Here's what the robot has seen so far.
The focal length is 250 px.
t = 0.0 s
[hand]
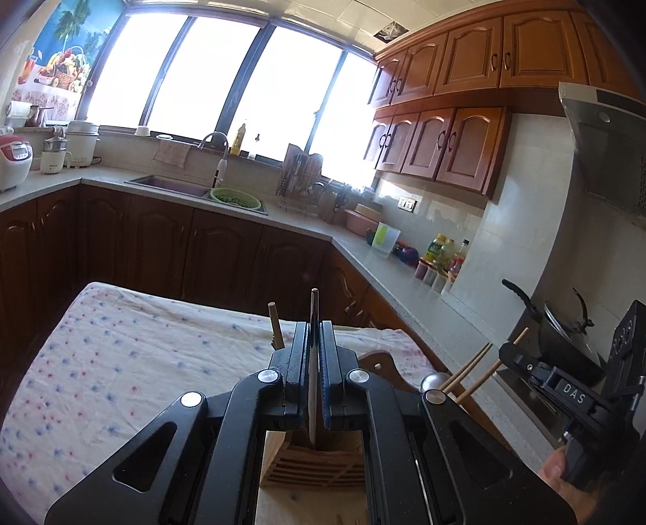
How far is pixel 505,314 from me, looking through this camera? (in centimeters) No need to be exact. around 64 cm
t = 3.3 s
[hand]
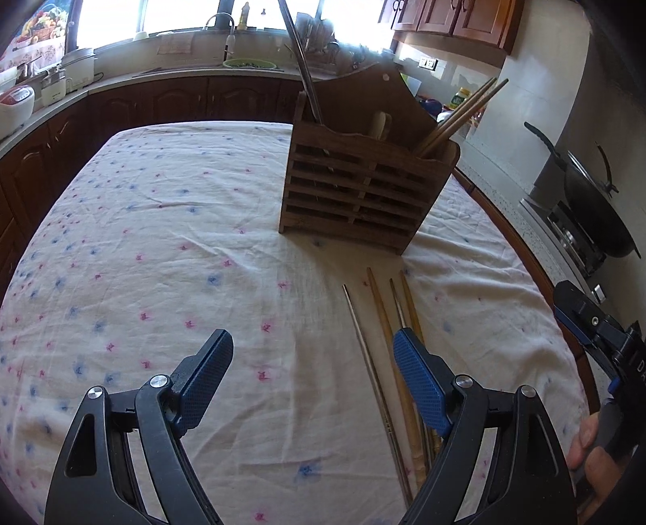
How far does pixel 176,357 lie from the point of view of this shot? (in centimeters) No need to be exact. around 15 cm
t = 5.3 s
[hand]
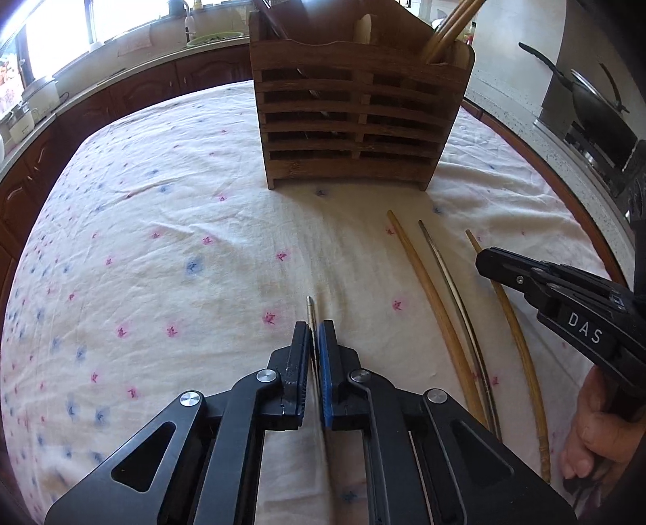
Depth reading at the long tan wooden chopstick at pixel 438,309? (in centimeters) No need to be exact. around 14 cm
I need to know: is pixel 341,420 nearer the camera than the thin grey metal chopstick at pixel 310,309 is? yes
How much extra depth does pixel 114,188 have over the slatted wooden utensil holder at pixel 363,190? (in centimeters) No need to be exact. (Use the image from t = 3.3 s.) around 3 cm
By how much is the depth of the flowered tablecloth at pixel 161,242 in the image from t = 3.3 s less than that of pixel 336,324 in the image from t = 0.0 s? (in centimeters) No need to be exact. 86 cm
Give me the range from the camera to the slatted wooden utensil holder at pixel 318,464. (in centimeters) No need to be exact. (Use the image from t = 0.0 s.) around 17 cm
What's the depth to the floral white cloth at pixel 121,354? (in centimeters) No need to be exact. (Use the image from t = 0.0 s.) around 27 cm
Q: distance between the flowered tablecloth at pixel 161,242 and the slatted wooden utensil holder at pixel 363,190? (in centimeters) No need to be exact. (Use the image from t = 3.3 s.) around 20 cm
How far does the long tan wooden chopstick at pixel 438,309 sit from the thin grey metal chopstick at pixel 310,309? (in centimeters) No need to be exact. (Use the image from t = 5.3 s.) around 8 cm
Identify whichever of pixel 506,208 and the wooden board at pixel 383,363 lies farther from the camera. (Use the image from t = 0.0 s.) pixel 506,208
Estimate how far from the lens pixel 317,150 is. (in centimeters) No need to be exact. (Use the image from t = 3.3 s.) around 19 cm
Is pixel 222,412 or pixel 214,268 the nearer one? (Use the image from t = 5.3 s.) pixel 222,412
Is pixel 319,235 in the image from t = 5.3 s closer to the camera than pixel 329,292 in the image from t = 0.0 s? yes
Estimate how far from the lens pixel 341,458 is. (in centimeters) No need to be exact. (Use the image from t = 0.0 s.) around 16 cm
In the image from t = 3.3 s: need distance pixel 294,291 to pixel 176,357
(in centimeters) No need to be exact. around 11 cm
